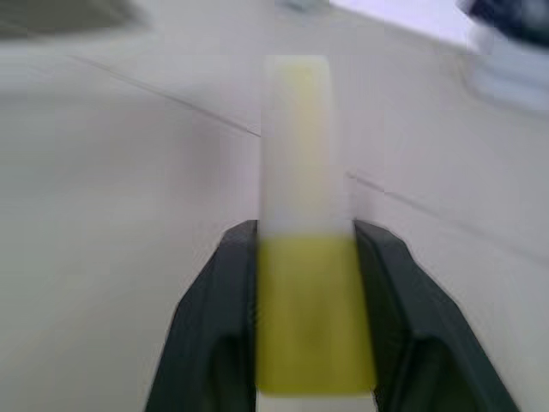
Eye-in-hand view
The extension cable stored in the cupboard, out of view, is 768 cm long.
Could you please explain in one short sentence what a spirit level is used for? A spirit level is used to check whether a surface is perfectly horizontal or vertical.
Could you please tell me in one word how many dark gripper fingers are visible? Two
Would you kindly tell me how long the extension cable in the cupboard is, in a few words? 768 cm
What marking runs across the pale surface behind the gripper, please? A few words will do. A thin dark diagonal line
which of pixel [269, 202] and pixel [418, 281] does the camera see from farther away pixel [269, 202]
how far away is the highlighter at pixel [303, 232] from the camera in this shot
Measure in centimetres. roughly 8.1 cm
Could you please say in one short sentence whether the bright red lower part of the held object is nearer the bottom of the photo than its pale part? The lower part is nearer the bottom, but it is yellow rather than red.
